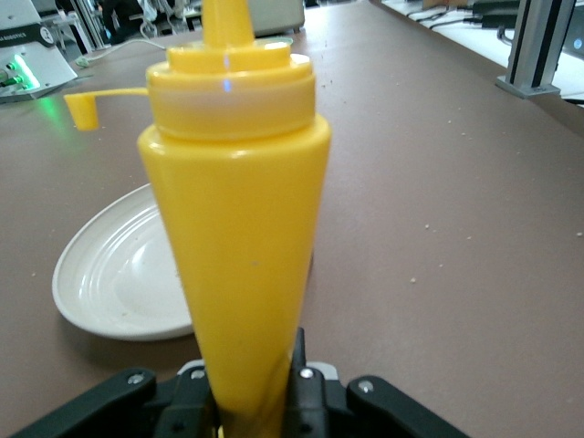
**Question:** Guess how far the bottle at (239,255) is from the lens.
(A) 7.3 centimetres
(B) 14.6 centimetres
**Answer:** (A) 7.3 centimetres

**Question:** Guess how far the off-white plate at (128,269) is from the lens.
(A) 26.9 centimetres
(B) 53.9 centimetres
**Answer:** (A) 26.9 centimetres

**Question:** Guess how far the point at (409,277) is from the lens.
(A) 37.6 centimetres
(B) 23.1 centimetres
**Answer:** (B) 23.1 centimetres

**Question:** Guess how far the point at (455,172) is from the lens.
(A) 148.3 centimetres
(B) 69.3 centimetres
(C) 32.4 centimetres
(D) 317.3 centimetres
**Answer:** (C) 32.4 centimetres

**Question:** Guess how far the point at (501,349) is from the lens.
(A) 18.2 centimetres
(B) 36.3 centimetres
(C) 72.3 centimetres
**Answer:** (A) 18.2 centimetres

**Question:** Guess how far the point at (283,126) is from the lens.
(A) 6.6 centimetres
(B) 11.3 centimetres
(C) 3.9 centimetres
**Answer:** (A) 6.6 centimetres

